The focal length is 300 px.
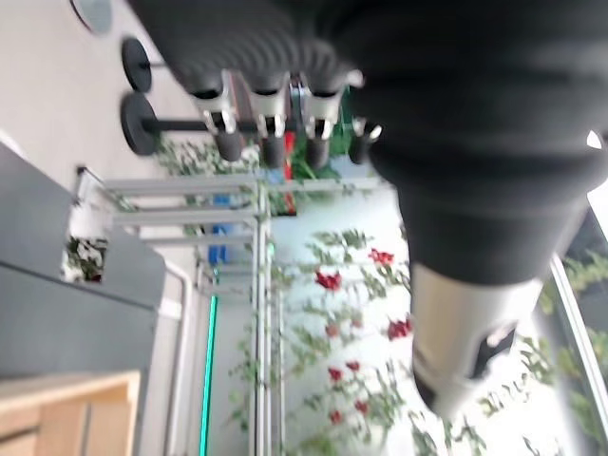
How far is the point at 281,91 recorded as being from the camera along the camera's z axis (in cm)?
13.4

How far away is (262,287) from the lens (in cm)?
90.5

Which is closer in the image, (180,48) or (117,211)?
(180,48)

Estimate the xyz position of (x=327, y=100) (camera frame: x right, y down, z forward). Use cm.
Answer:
(0.7, -6.7, 13.8)

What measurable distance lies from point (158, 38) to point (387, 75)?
0.058 meters

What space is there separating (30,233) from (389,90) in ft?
1.592

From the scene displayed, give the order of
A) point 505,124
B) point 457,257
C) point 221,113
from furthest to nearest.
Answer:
point 221,113 → point 457,257 → point 505,124

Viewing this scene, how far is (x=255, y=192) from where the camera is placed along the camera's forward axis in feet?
3.534

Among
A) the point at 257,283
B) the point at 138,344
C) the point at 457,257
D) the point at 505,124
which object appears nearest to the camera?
the point at 505,124

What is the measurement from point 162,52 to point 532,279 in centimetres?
11.2

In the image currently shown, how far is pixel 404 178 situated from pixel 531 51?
29mm

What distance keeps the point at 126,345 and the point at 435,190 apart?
2.157 feet

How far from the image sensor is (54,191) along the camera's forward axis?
0.418 meters

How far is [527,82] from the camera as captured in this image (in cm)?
4.7

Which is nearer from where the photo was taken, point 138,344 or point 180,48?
point 180,48

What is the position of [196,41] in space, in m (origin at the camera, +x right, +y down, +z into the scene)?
(-0.029, -0.051, 0.074)

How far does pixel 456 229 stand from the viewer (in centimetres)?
6.9

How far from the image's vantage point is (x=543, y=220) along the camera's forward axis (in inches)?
2.47

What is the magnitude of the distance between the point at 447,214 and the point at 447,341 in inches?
1.77

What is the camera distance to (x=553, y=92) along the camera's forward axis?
0.156 feet

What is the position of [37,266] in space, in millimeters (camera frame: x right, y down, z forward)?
(-351, 27, 382)

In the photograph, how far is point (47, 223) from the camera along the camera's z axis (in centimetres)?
40.2

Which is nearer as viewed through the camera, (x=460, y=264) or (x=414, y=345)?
(x=460, y=264)
